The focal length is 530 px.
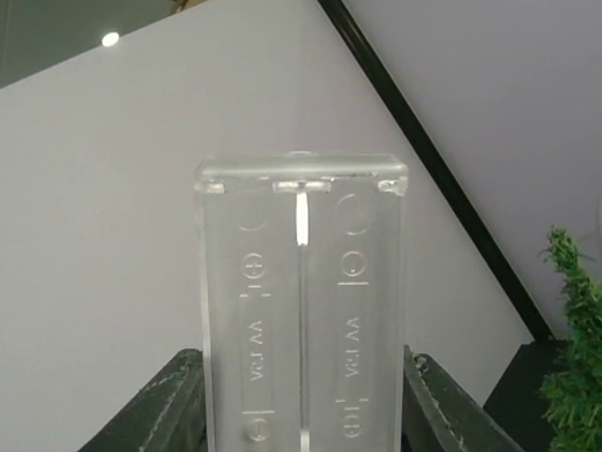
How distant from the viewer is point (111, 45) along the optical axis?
2.607 feet

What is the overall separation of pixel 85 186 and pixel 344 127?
0.49 meters

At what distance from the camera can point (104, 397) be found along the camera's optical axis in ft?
2.33

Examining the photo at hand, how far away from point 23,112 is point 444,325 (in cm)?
81.9

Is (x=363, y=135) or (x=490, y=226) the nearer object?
(x=363, y=135)

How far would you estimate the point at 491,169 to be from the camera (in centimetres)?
103.1

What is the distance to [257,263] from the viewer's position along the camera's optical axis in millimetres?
82

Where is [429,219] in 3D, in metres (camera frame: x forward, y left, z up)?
(1.083, -0.263, 0.014)

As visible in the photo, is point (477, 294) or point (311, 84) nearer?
point (311, 84)

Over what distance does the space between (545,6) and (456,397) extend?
34.85 inches

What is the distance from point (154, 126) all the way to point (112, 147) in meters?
0.07

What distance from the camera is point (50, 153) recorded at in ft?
2.38

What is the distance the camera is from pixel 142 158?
2.591ft

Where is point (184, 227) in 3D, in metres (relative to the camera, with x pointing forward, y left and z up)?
(0.805, 0.176, -0.002)

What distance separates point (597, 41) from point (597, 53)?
0.02 metres

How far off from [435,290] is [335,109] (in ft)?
1.33

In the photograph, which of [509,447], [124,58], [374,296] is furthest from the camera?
[124,58]

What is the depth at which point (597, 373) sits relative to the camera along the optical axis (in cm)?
41.7

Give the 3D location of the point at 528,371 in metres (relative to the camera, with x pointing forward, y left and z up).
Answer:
(1.067, -0.454, -0.291)

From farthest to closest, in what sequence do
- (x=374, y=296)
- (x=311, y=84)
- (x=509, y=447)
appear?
(x=311, y=84), (x=374, y=296), (x=509, y=447)

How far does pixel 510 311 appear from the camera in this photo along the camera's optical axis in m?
1.16

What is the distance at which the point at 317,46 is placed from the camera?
100.4cm

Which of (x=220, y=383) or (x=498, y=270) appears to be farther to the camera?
(x=498, y=270)
